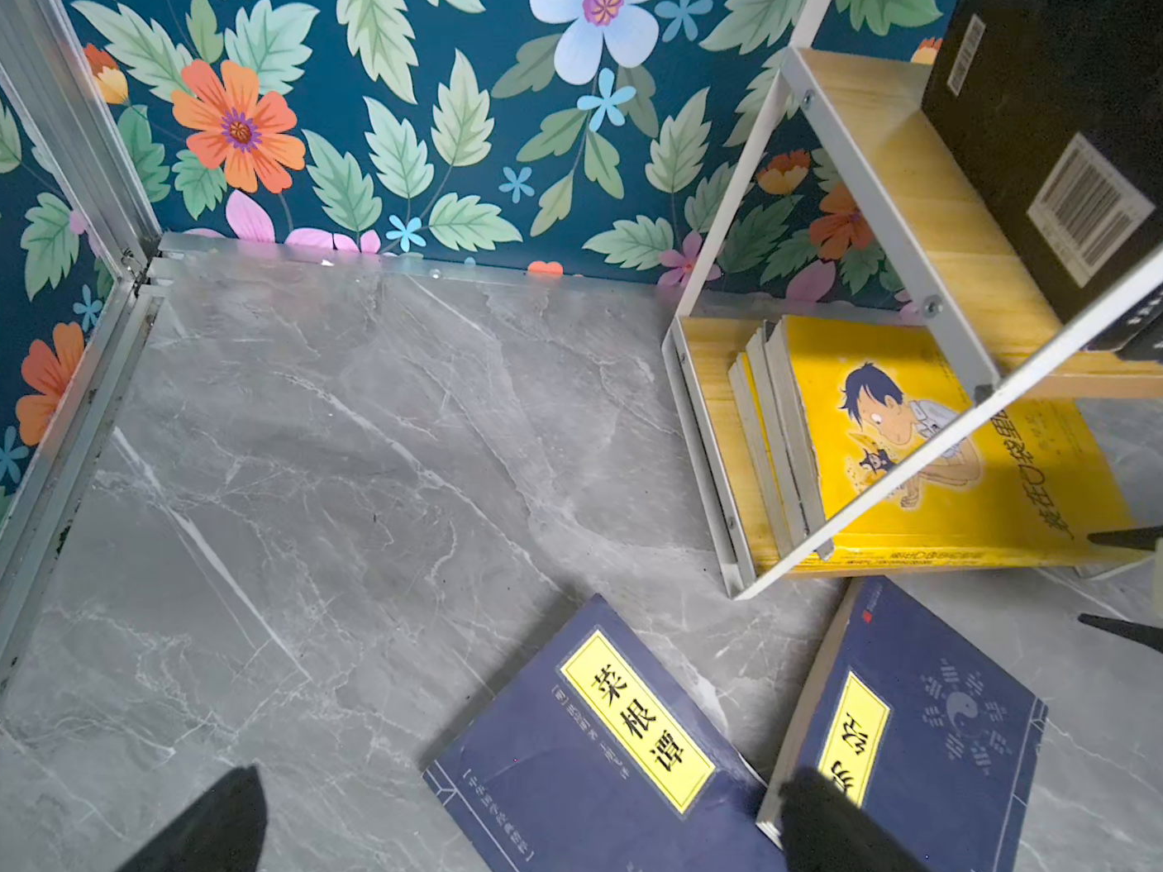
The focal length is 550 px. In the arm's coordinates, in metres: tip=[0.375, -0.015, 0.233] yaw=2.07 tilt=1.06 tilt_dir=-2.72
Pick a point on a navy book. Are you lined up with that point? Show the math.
Navy book: at (595, 786)
Spot straight below the gripper: (463, 859)
Offset right in the picture ~ 0.066 m
Offset up in the picture ~ 0.029 m
Picture right, in the arm's axes = (cos(yaw), sin(yaw)) = (cos(2.07), sin(2.07)) = (-0.479, 0.878)
Picture up, in the arm's axes = (-sin(yaw), cos(yaw)) = (-0.878, -0.479)
Move = offset right * picture right + offset up * picture up = 0.066 * (-0.479, 0.878) + 0.029 * (-0.878, -0.479) = (-0.057, 0.044) m
Target = tip + move = (0.375, -0.015) + (-0.057, 0.044) = (0.318, 0.029) m
Distance to move = sqrt((-0.057)**2 + 0.044**2) = 0.072 m
Lined up (within 0.02 m)? 0.072 >= 0.02, so no
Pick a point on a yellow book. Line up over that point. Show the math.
Yellow book: at (1014, 497)
Spot straight below the gripper: (463, 859)
Offset right in the picture ~ 0.319 m
Offset up in the picture ~ 0.168 m
Picture right, in the arm's axes = (cos(yaw), sin(yaw)) = (cos(2.07), sin(2.07)) = (-0.479, 0.878)
Picture up, in the arm's axes = (-sin(yaw), cos(yaw)) = (-0.878, -0.479)
Move = offset right * picture right + offset up * picture up = 0.319 * (-0.479, 0.878) + 0.168 * (-0.878, -0.479) = (-0.300, 0.200) m
Target = tip + move = (0.375, -0.015) + (-0.300, 0.200) = (0.075, 0.185) m
Distance to move = sqrt((-0.300)**2 + 0.200**2) = 0.361 m
Lined up before the move (within 0.02 m)? 0.361 >= 0.02, so no
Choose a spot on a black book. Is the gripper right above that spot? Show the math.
Black book: at (1108, 97)
Spot straight below the gripper: (463, 859)
Offset right in the picture ~ 0.179 m
Offset up in the picture ~ 0.178 m
Picture right, in the arm's axes = (cos(yaw), sin(yaw)) = (cos(2.07), sin(2.07)) = (-0.479, 0.878)
Picture up, in the arm's axes = (-sin(yaw), cos(yaw)) = (-0.878, -0.479)
Move = offset right * picture right + offset up * picture up = 0.179 * (-0.479, 0.878) + 0.178 * (-0.878, -0.479) = (-0.242, 0.072) m
Target = tip + move = (0.375, -0.015) + (-0.242, 0.072) = (0.133, 0.057) m
Distance to move = sqrt((-0.242)**2 + 0.072**2) = 0.252 m
Lined up (within 0.02 m)? 0.252 >= 0.02, so no
